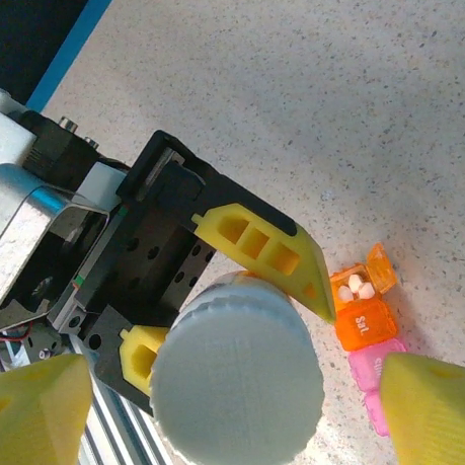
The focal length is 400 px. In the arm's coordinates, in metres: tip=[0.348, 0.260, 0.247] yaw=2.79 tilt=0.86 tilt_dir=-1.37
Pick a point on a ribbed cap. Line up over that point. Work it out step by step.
Ribbed cap: at (237, 384)
Where the gripper would land: (234, 373)
Error right in the image ≈ 0.001 m
Error up in the image ≈ -0.002 m
Image right, in the arm's axes = (cos(yaw), sin(yaw)) = (cos(2.79), sin(2.79)) = (-0.939, 0.344)
Image up, in the arm's axes = (-sin(yaw), cos(yaw)) = (-0.344, -0.939)
Move = error right × image right + error up × image up = 0.001 × (-0.939, 0.344) + (-0.002) × (-0.344, -0.939) = (0.000, 0.002) m
Target = tip + move = (0.348, 0.260) + (0.000, 0.002) = (0.348, 0.262) m
Distance to move = √(0.000² + 0.002²) = 0.002 m
Lined up to begin with (within 0.02 m)? 0.002 < 0.02, so yes
